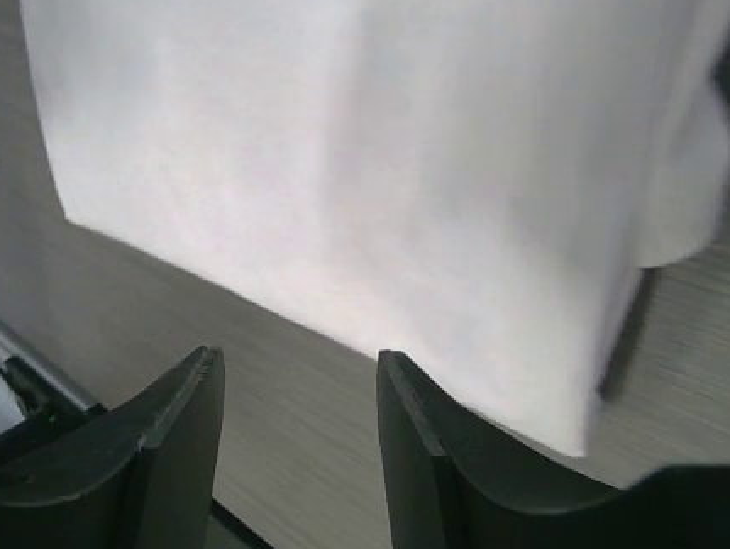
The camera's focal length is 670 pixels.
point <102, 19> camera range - 23.8cm.
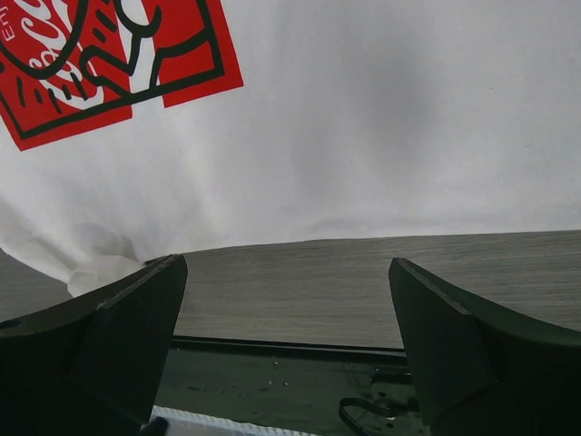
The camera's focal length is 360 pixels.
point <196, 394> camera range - 42.2cm.
